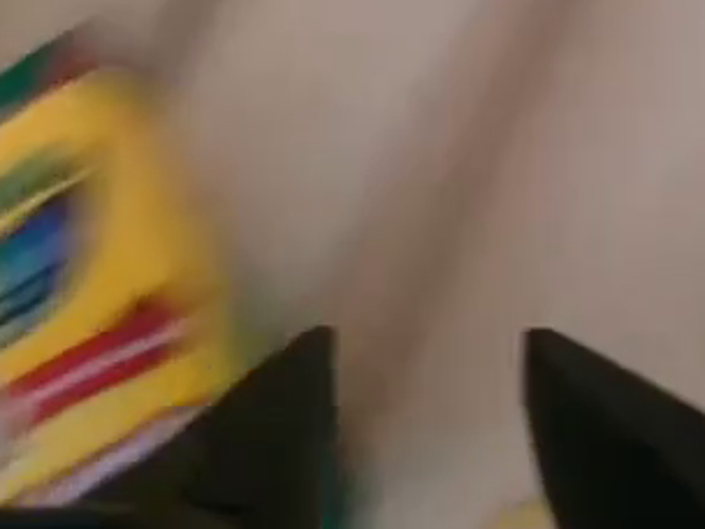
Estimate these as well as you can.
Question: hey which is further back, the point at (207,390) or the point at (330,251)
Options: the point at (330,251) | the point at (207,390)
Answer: the point at (330,251)

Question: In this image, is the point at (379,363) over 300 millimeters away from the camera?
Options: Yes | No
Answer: No

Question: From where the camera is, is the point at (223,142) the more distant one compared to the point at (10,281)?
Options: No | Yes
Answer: Yes

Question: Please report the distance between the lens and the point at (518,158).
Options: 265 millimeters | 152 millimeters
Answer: 152 millimeters

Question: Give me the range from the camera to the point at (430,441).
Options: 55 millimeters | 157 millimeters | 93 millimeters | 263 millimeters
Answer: 157 millimeters

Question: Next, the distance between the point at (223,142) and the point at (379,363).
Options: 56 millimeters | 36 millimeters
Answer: 56 millimeters

